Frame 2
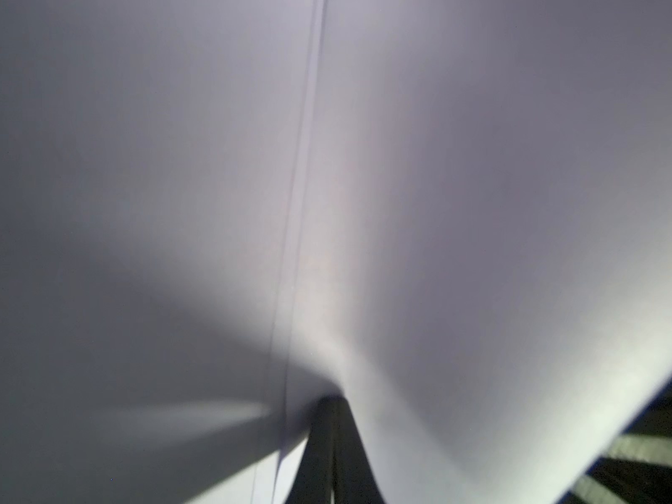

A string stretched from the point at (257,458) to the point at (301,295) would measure 0.05 meters.
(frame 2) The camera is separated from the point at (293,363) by 0.08 meters.
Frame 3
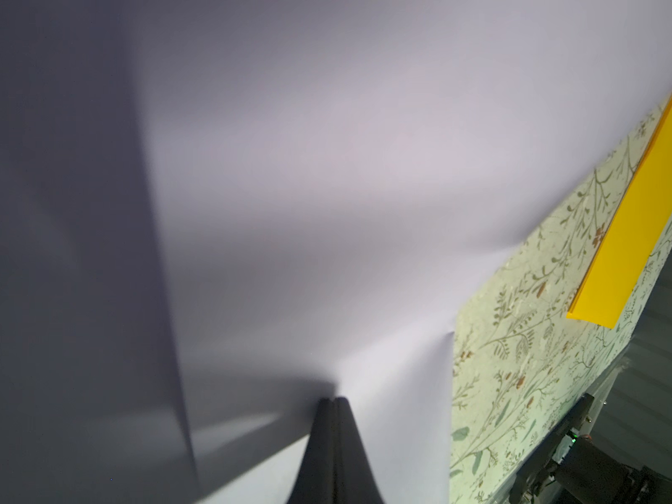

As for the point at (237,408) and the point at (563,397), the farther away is the point at (563,397).
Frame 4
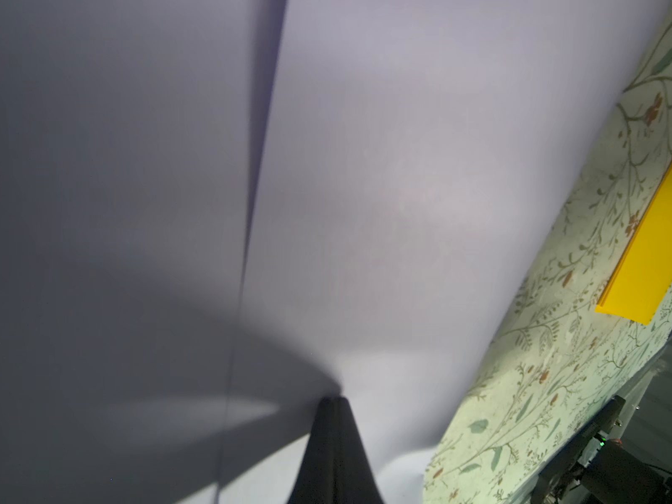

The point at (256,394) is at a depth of 0.08 meters.
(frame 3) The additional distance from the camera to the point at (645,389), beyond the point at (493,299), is 0.40 meters.
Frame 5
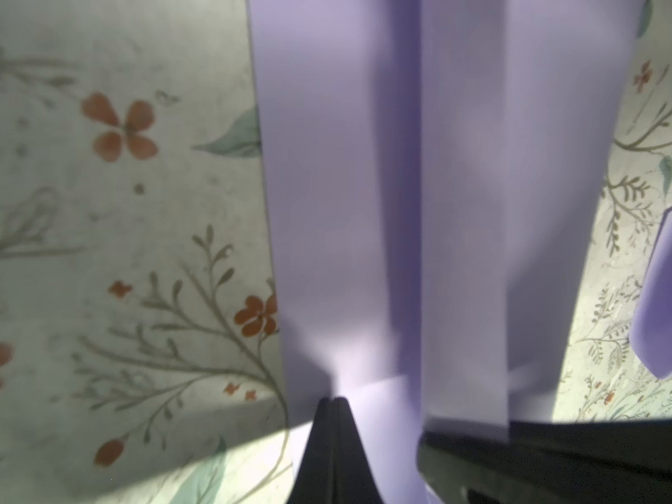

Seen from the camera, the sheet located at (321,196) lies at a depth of 0.07 meters.
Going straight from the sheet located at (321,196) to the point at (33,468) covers 0.10 meters.
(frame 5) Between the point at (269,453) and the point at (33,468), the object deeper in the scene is the point at (269,453).
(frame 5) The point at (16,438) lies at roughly 0.06 meters from the camera.
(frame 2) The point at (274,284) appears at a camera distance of 0.07 meters.
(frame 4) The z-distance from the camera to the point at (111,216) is 0.05 meters.
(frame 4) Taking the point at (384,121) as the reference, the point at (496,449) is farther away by 0.15 meters.
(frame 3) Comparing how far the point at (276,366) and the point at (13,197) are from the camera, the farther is the point at (276,366).
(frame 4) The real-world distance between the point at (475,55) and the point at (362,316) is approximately 0.07 meters.
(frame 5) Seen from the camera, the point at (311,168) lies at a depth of 0.07 meters.
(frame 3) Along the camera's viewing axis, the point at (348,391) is 0.10 meters out.
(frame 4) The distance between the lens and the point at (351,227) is 0.07 meters.
